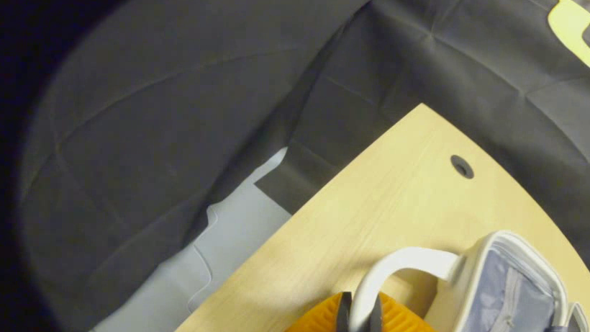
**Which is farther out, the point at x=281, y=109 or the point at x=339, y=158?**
The point at x=339, y=158

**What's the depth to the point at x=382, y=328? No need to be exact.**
Roughly 77 mm

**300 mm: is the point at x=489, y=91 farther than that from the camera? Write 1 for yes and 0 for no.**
1

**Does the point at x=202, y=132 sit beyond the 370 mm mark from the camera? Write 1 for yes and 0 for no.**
1

